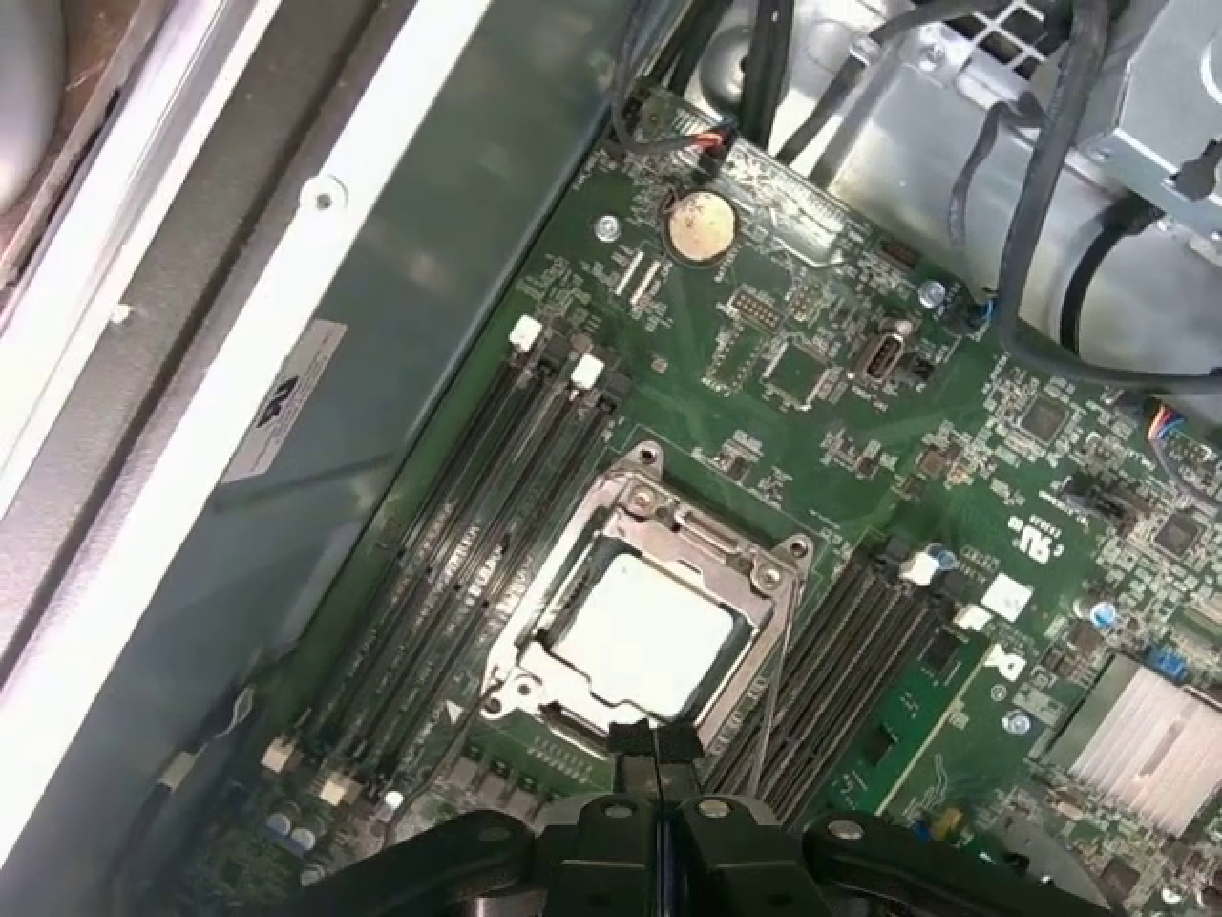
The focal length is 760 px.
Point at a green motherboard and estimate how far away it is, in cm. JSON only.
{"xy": [802, 365], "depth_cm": 23.5}
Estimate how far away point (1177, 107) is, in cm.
14.9
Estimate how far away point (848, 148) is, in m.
0.24
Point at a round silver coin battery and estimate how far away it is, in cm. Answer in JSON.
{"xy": [697, 228], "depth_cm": 22.5}
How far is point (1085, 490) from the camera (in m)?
0.24
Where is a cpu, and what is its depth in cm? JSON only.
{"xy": [640, 637], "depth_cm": 23.5}
